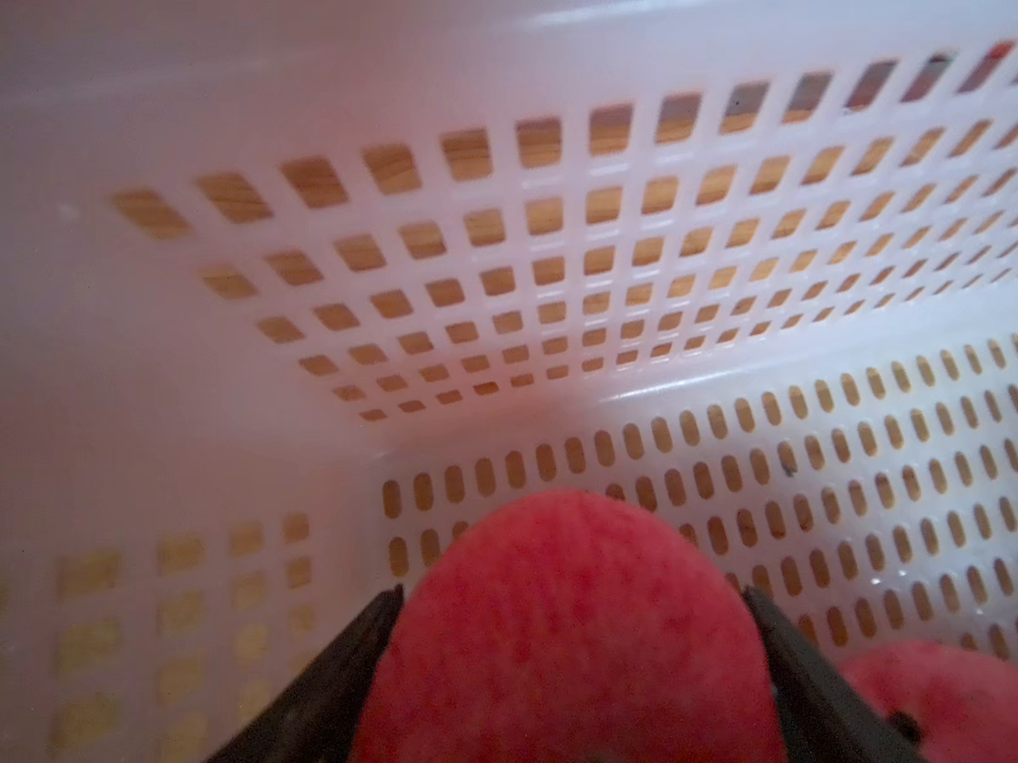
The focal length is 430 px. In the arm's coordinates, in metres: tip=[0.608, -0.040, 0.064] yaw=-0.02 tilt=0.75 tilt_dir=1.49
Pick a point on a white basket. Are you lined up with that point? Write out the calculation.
White basket: at (871, 388)
Going straight down, the gripper lands at: (564, 581)
Error right in the picture ≈ 0.103 m
Error up in the picture ≈ 0.056 m
Picture right, in the arm's axes = (cos(yaw), sin(yaw)) = (cos(-0.02), sin(-0.02)) = (1.000, -0.020)
Picture up, in the arm's axes = (-sin(yaw), cos(yaw)) = (0.020, 1.000)
Move = error right · picture right + error up · picture up = 0.103 · (1.000, -0.020) + 0.056 · (0.020, 1.000) = (0.104, 0.054) m
Goal = tip + move = (0.608, -0.040) + (0.104, 0.054) = (0.712, 0.014) m
Distance to move = √(0.104² + 0.054²) = 0.117 m
Lined up (within 0.02 m)? 0.117 ≥ 0.02, so no
